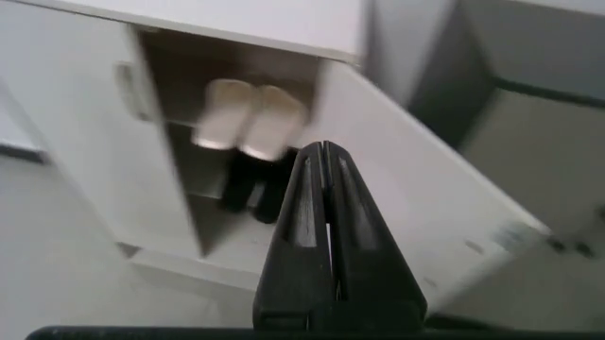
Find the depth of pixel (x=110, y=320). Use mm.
771 mm.

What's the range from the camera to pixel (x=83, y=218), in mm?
965 mm.

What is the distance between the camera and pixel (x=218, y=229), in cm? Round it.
85 cm.

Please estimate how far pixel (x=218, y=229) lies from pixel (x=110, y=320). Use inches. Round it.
13 in.

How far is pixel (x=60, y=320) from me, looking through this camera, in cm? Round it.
76 cm.

